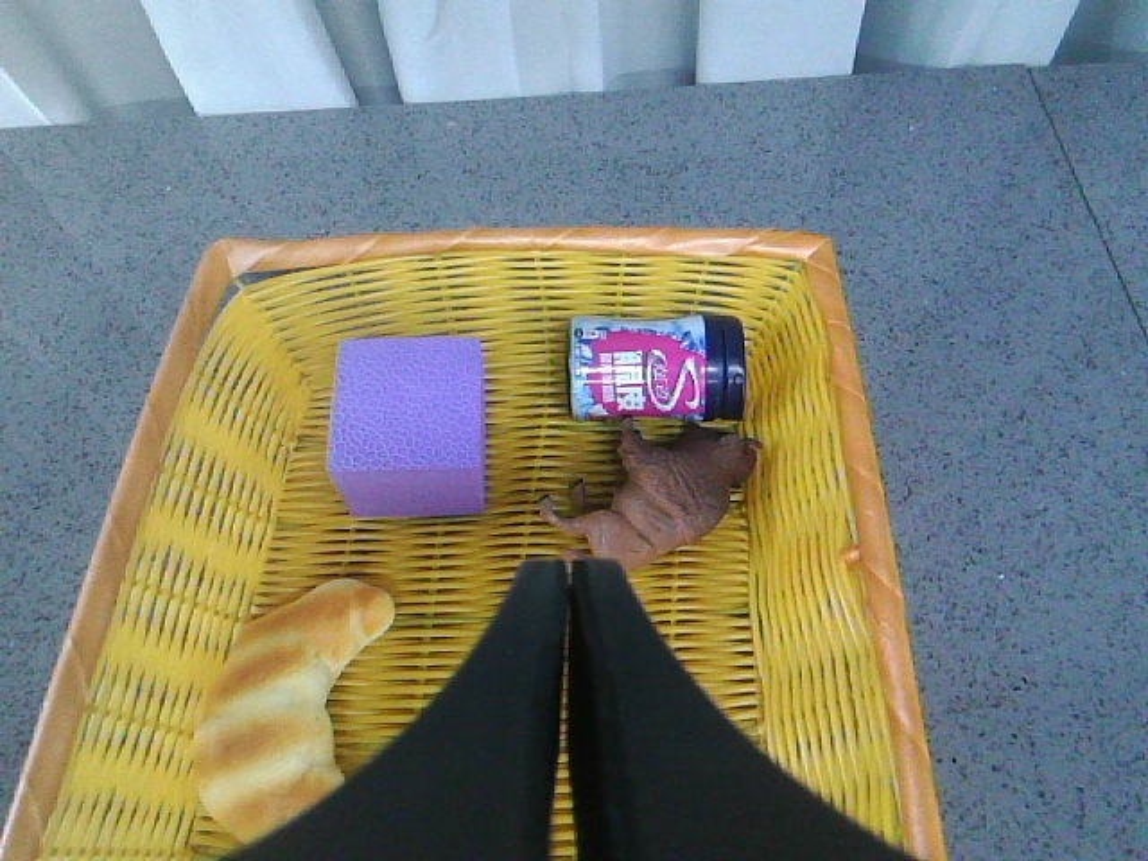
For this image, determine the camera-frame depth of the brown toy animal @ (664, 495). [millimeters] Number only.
371
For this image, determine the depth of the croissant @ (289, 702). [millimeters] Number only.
326
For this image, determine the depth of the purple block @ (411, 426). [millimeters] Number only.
356
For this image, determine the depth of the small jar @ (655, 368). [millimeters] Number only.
387
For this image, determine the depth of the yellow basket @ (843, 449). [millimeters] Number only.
349
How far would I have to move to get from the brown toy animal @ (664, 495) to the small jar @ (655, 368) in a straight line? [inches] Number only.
2.2
